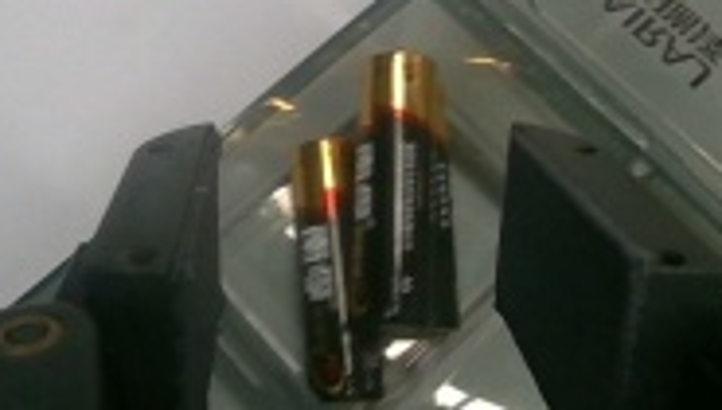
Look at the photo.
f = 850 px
Please compare the spot at pixel (x=161, y=173) and the spot at pixel (x=251, y=392) and say which is nearer to the camera. Answer: The spot at pixel (x=161, y=173)
Check whether the distance from the camera to the spot at pixel (x=169, y=103) is below 400 millimetres. Answer: Yes
When you look at this photo, can you tell me which of the two, the spot at pixel (x=560, y=314) or the spot at pixel (x=212, y=91), is positioned farther away from the camera that took it? Answer: The spot at pixel (x=212, y=91)
Let me check the distance from the spot at pixel (x=212, y=91) to the spot at pixel (x=161, y=173). [millimetres] Roughly is fine. Answer: 93 millimetres
Give the 3D distance separating the spot at pixel (x=169, y=103) and the spot at pixel (x=560, y=314). [millimetres] Roughly is fine. Answer: 114 millimetres
What distance separates the spot at pixel (x=337, y=404) from the camera (millimetres)? Roughly is fine. Answer: 165 millimetres
Work out how far the spot at pixel (x=645, y=302) is from the camera's viewpoint. [millimetres] Roughly is fine. Answer: 75 millimetres
